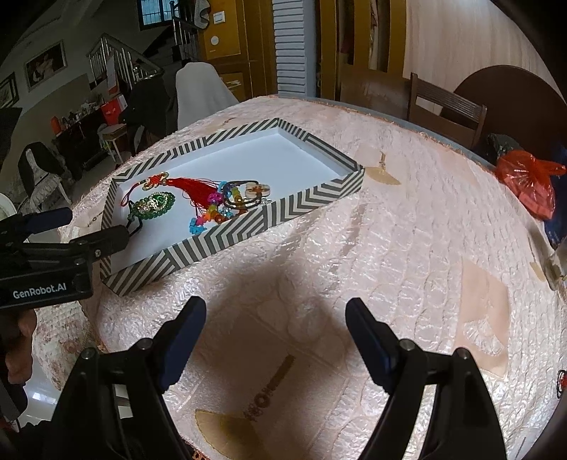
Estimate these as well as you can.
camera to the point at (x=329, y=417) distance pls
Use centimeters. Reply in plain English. The range from the camera to the point at (x=329, y=417) is 11.9 cm.
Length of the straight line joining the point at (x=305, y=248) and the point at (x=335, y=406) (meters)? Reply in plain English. From the point at (x=305, y=248) to the point at (x=335, y=406) it is 0.154 m.
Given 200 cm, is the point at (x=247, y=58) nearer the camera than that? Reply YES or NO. YES
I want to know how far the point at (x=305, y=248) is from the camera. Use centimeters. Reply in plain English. Relative to the camera, the point at (x=305, y=248) sits at a depth of 22.3 cm.
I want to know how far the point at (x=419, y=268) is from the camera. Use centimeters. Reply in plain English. The point at (x=419, y=268) sits 19.7 cm from the camera.
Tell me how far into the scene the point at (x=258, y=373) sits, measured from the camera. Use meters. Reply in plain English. From the lens, the point at (x=258, y=373) is about 0.147 m away.
